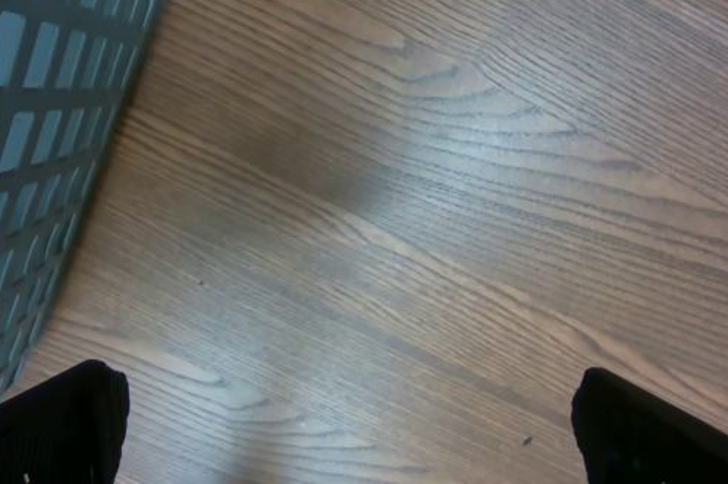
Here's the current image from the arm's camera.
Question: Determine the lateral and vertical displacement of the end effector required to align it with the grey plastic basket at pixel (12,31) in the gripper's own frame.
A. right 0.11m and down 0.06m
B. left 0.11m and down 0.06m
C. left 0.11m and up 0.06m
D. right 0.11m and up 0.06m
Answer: C. left 0.11m and up 0.06m

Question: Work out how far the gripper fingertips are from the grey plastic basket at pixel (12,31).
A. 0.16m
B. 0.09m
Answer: A. 0.16m

